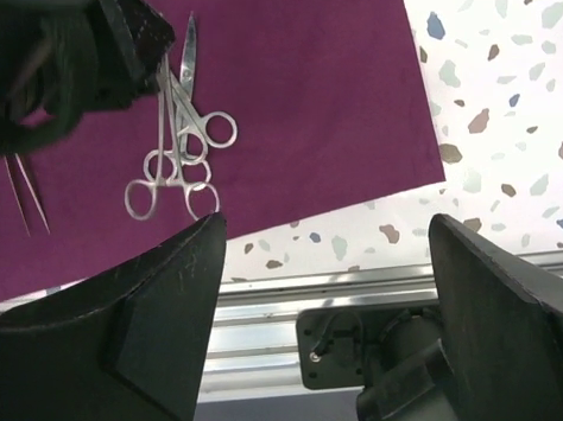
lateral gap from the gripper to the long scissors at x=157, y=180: 14 centimetres left
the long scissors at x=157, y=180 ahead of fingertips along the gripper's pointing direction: 15 centimetres
